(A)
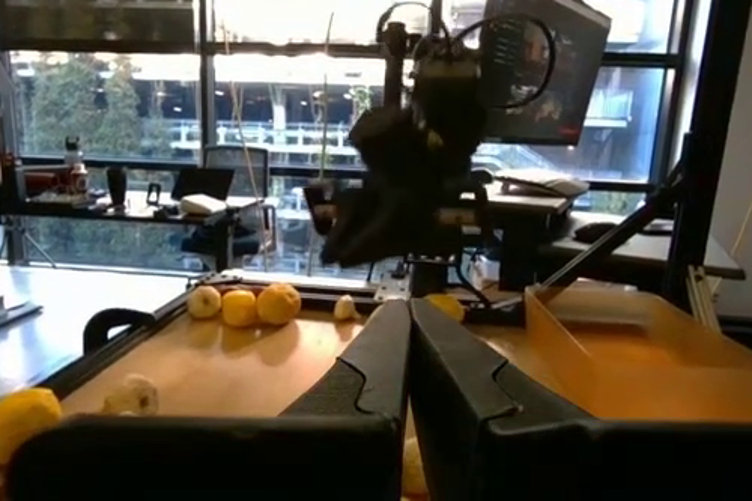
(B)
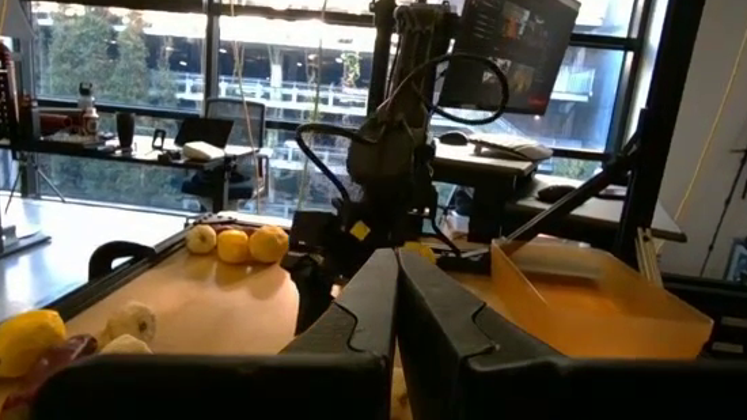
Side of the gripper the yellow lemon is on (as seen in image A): left
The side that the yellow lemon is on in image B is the left.
